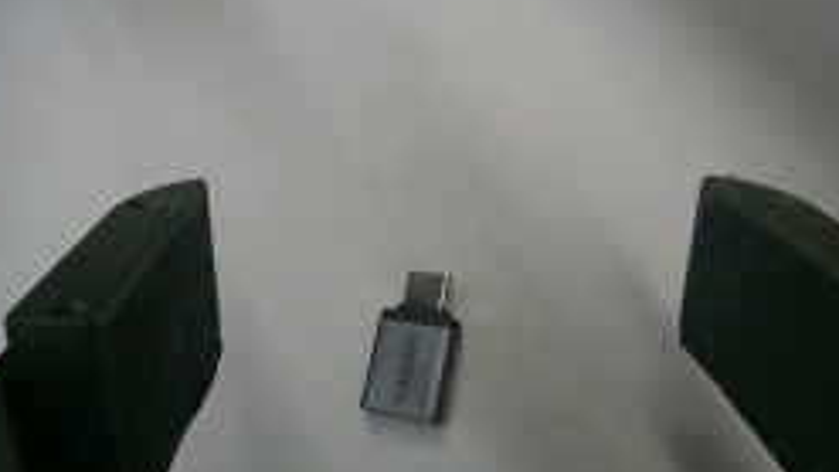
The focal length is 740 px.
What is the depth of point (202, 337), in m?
0.096
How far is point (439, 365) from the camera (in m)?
0.125
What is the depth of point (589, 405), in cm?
12.2
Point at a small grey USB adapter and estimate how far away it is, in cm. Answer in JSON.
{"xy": [419, 331], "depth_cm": 12.8}
